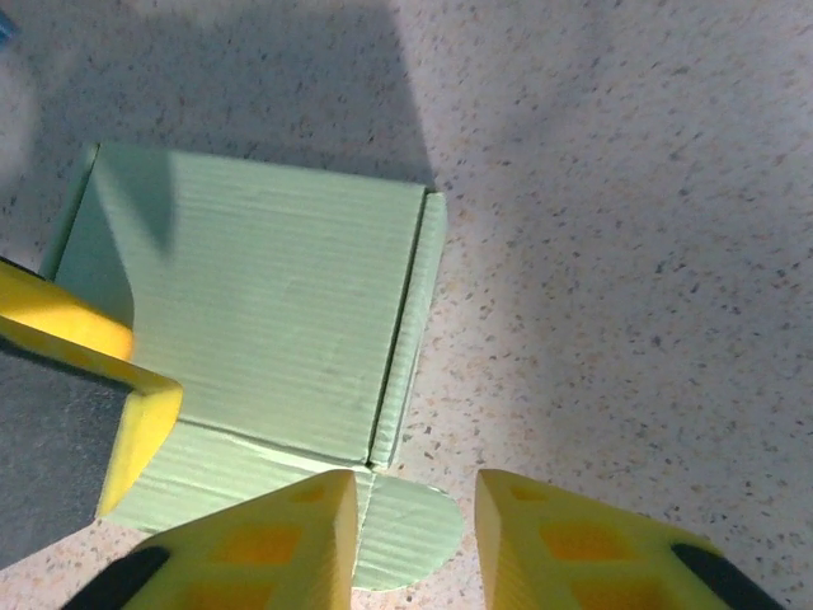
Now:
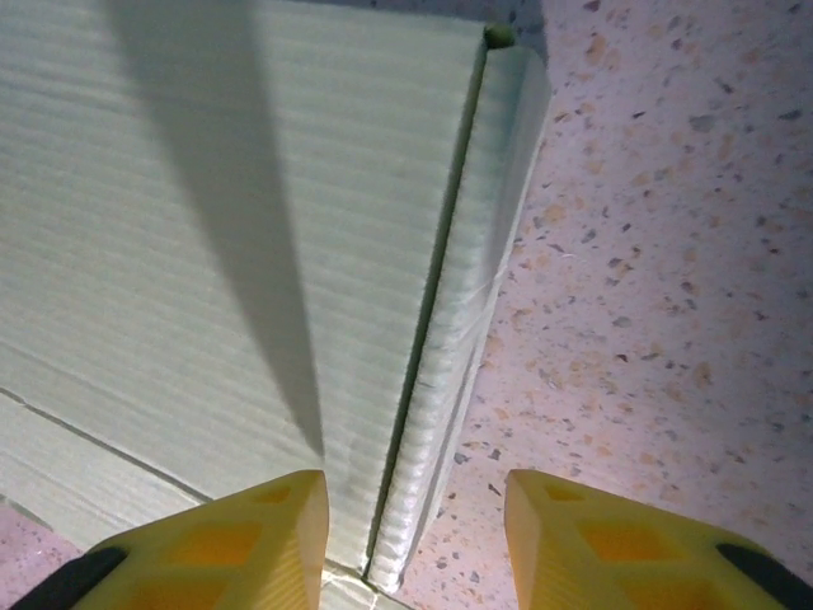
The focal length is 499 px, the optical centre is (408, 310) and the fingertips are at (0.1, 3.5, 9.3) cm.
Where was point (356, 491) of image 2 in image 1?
[363, 405]
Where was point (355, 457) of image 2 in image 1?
[362, 384]
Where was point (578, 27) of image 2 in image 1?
[454, 204]
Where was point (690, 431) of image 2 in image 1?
[533, 394]
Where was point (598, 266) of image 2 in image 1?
[475, 310]
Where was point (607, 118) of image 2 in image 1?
[471, 242]
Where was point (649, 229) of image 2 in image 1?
[497, 291]
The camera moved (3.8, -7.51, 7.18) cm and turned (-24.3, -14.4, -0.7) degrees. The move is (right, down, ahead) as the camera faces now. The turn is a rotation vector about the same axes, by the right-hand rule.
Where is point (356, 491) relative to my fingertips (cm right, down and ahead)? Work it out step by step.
Match in image 1: (363, 405)
Lens distortion: small
With the camera's turn undone = (363, 405) rotated by (24.3, 14.4, 0.7) degrees = (492, 189)
Parallax in y = 189 - 491 = -302 px
Pixels from centre = 189 - 310 = -121 px
Depth = (focal length * move down - pixels from centre * move ahead) / parallax = (499 * (-7.51) - (-121) * 7.18) / (-302) = (-3747.49 - (-868.78)) / (-302) = -2878.71 / (-302) = 9.5 cm
Right of the camera = (x - centre x) * depth / focal length = (356 - 408) * 9.5 / 499 = -1.0 cm
Down from the camera = (y - centre y) * depth / focal length = (491 - 310) * 9.5 / 499 = 3.4 cm
Offset = (right, down, depth) - fingertips = (-1.0, 3.4, 9.5) - (0.1, 3.5, 9.3) = (-1.1, -0.1, 0.2) cm
Is that point where the fingertips would close? yes
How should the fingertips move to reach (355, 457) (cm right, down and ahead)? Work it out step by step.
Match in image 1: (362, 384)
Lens distortion: small
With the camera's turn undone = (362, 384) rotated by (24.3, 14.4, 0.7) degrees = (491, 167)
Parallax in y = 167 - 457 = -290 px
Pixels from centre = 167 - 310 = -143 px
Depth = (focal length * move down - pixels from centre * move ahead) / parallax = (499 * (-7.51) - (-143) * 7.18) / (-290) = (-3747.49 - (-1026.74)) / (-290) = -2720.75 / (-290) = 9.4 cm
Right of the camera = (x - centre x) * depth / focal length = (355 - 408) * 9.4 / 499 = -1.0 cm
Down from the camera = (y - centre y) * depth / focal length = (457 - 310) * 9.4 / 499 = 2.8 cm
Offset = (right, down, depth) - fingertips = (-1.0, 2.8, 9.4) - (0.1, 3.5, 9.3) = (-1.1, -0.7, 0.1) cm
Is that point where the fingertips would close? yes
